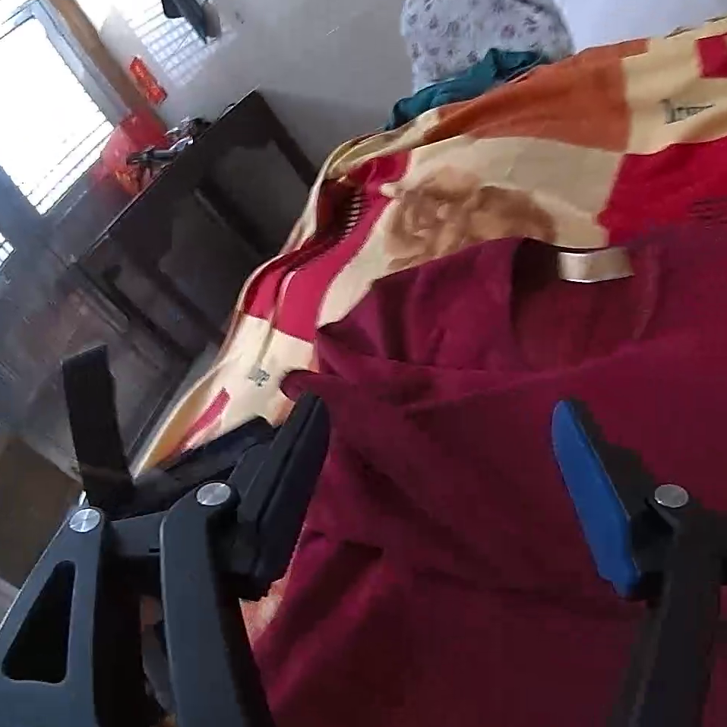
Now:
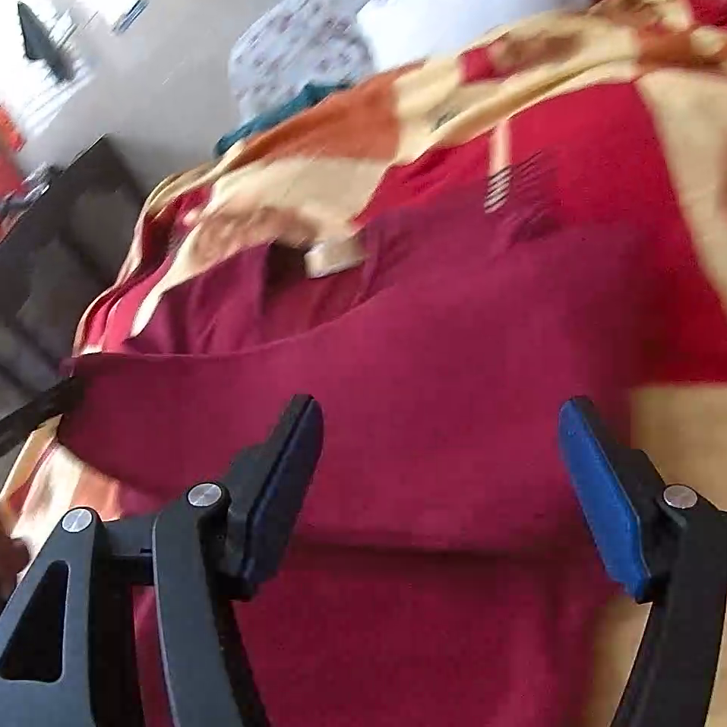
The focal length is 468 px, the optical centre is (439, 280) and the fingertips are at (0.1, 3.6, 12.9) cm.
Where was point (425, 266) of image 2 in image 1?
[720, 303]
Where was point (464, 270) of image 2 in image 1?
out of view
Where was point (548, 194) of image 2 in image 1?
out of view
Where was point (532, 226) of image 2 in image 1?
out of view
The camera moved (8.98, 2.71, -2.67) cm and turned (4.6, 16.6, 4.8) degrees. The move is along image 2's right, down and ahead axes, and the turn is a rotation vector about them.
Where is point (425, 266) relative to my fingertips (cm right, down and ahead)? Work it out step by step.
Same point in image 1: (720, 303)
Lens distortion: too large to triangulate
Depth by eye ~ 27.2 cm
Right of the camera = (x - centre x) * depth / focal length = (425 - 439) * 27.2 / 468 = -0.8 cm
Down from the camera = (y - centre y) * depth / focal length = (266 - 280) * 27.2 / 468 = -0.8 cm
From the fingertips = (right, down, depth) - fingertips = (-0.8, -0.8, 27.2) - (0.1, 3.6, 12.9) = (-0.9, -4.4, 14.3) cm
Between the fingers? no
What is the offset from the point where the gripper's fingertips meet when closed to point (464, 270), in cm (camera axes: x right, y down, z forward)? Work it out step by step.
Same point in image 1: out of view, so can't triangulate
Depth by eye ~ 23.9 cm
Right of the camera = (x - centre x) * depth / focal length = (464 - 439) * 23.9 / 468 = 1.3 cm
Down from the camera = (y - centre y) * depth / focal length = (270 - 280) * 23.9 / 468 = -0.5 cm
From the fingertips = (right, down, depth) - fingertips = (1.3, -0.5, 23.9) - (0.1, 3.6, 12.9) = (1.2, -4.1, 11.0) cm
Between the fingers? no
